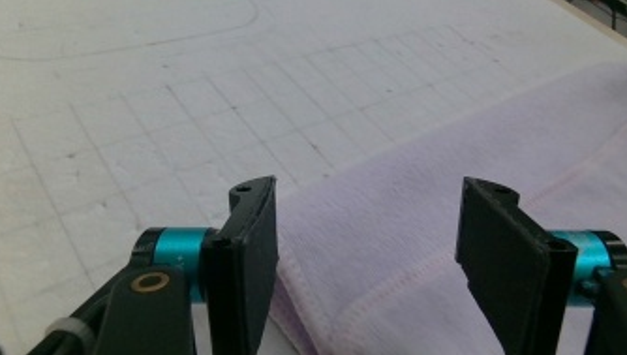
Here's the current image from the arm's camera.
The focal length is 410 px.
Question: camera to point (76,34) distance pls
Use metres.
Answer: Maybe 0.192 m.

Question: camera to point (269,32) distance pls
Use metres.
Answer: Maybe 0.234 m.

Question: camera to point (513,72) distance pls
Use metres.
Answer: Maybe 0.279 m.

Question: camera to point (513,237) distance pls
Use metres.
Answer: Maybe 0.076 m.

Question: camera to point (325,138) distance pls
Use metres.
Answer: Maybe 0.185 m.

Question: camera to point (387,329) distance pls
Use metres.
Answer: Maybe 0.110 m.

